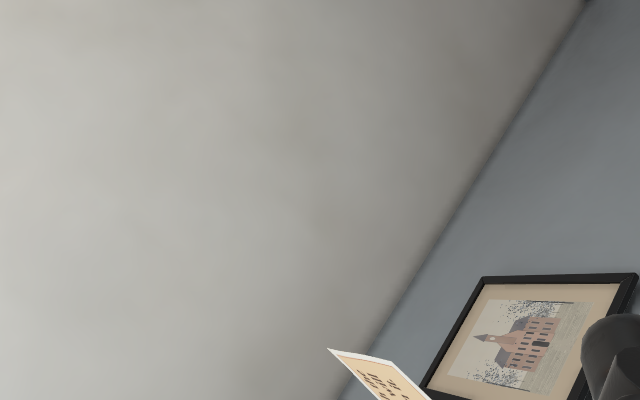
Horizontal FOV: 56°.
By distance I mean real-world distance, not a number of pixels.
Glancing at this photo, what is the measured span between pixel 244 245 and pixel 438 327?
0.489 metres

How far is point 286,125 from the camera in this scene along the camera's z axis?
5.008ft

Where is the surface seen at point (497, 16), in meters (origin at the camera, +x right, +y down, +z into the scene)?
(0.554, -0.572, 1.881)

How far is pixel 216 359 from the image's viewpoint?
137.5 cm

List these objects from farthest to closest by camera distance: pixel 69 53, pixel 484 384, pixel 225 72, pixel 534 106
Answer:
pixel 534 106 → pixel 225 72 → pixel 69 53 → pixel 484 384

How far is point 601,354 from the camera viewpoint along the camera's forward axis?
126 millimetres

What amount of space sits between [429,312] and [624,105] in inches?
26.32

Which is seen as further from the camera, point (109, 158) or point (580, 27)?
point (580, 27)

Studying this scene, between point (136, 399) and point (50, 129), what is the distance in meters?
0.607

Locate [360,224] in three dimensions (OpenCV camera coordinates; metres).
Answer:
(0.106, 0.064, 1.579)

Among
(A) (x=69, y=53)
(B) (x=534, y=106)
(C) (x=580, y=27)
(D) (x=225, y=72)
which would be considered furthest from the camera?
(C) (x=580, y=27)

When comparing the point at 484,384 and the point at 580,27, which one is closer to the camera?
the point at 484,384

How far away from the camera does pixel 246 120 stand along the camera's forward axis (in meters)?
1.482

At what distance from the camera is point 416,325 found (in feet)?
4.734

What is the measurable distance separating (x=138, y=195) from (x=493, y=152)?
1.031 metres

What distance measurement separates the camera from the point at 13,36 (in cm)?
128.4

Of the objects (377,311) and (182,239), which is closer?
(182,239)

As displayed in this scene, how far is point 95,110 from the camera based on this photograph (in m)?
1.335

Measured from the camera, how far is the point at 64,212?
1.281 meters

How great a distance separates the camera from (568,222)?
4.149ft

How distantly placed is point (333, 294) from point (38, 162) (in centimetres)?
74.6

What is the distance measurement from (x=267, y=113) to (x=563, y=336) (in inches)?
33.77

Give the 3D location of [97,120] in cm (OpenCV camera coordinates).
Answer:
(-49.2, -17.6, 133.4)
